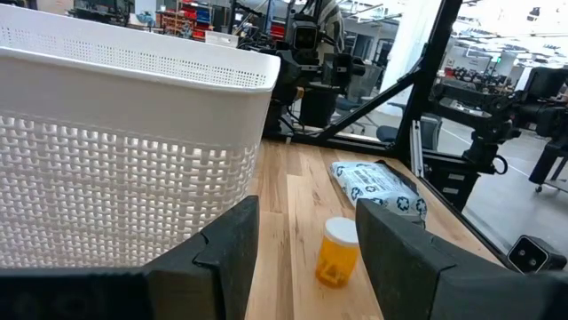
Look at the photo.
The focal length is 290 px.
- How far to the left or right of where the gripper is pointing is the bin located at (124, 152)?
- Looks like 75 mm left.
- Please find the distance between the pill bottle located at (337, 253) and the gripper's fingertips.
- The gap is 210 mm.
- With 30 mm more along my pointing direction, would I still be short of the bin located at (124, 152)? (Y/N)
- N
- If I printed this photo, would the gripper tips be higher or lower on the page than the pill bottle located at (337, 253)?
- In the photo, the gripper tips appear higher than the pill bottle located at (337, 253).
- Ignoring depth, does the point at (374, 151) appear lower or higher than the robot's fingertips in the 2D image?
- In the 2D image, the point at (374, 151) appears higher than the robot's fingertips.
